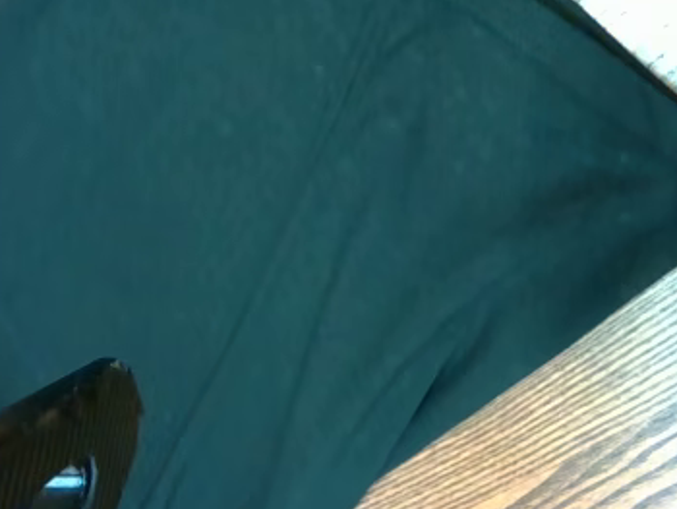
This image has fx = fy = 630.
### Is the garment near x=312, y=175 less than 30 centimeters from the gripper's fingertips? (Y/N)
Y.

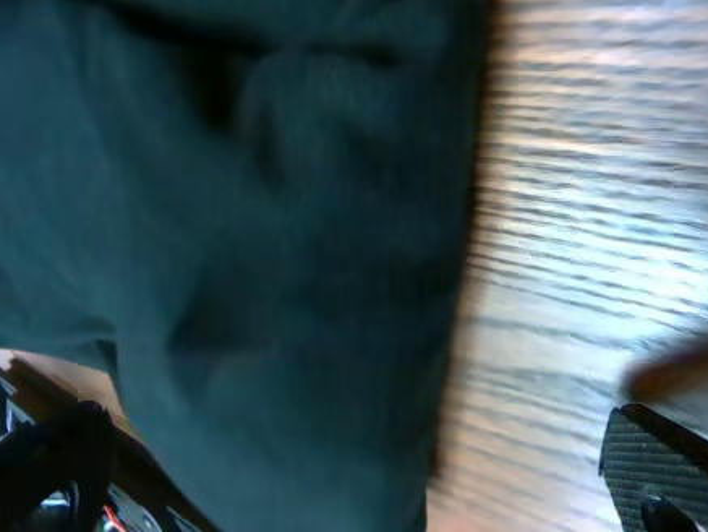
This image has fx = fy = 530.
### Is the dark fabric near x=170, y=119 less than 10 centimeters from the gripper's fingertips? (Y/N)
Y.

